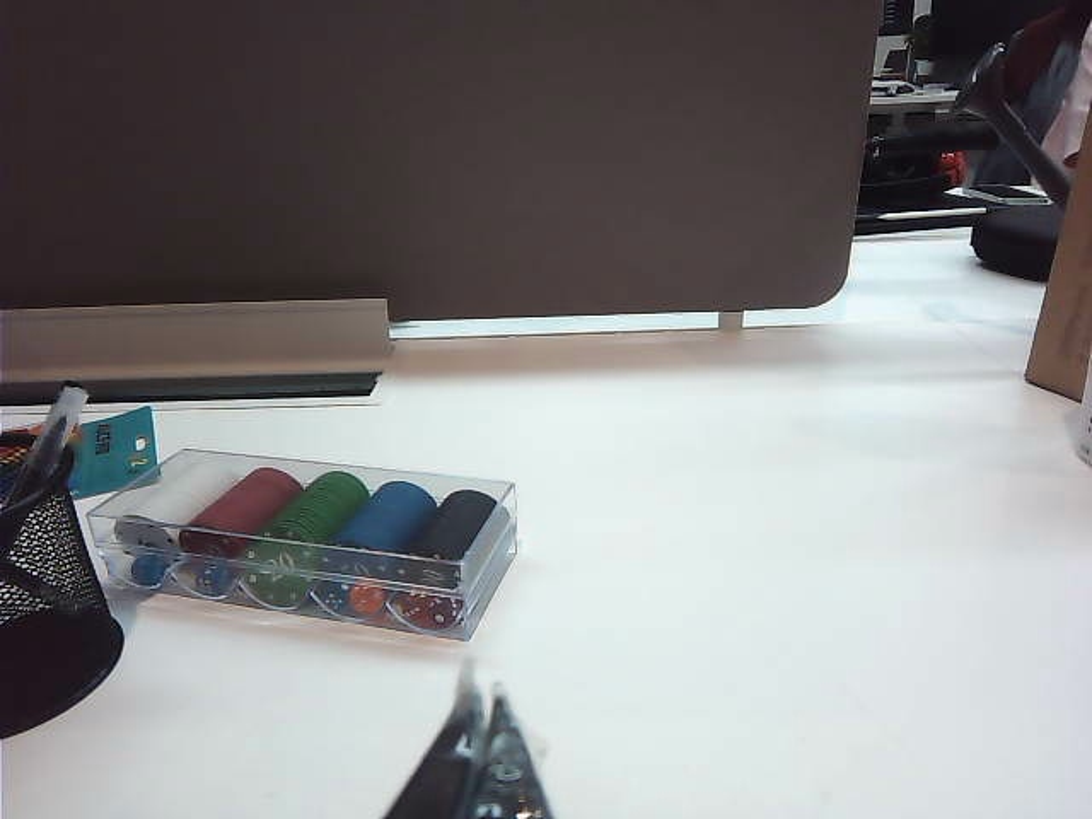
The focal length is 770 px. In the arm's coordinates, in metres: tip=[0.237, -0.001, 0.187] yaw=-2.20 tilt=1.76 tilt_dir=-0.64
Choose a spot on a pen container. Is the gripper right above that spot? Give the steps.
Pen container: pixel (43, 589)
Where the gripper would land: below the image
Gap right in the image ≈ -0.207 m
Gap up in the image ≈ 0.189 m
Image right, in the arm's axes = (cos(yaw), sin(yaw)) = (cos(-2.20), sin(-2.20)) = (-0.589, -0.808)
Image up, in the arm's axes = (-sin(yaw), cos(yaw)) = (0.808, -0.589)
Move = gap right × image right + gap up × image up = -0.207 × (-0.589, -0.808) + 0.189 × (0.808, -0.589) = (0.275, 0.056) m
Target = tip + move = (0.237, -0.001) + (0.275, 0.056) = (0.512, 0.055) m
Distance to move = √(0.275² + 0.056²) = 0.281 m
Lined up (within 0.02 m)? 0.281 ≥ 0.02, so no
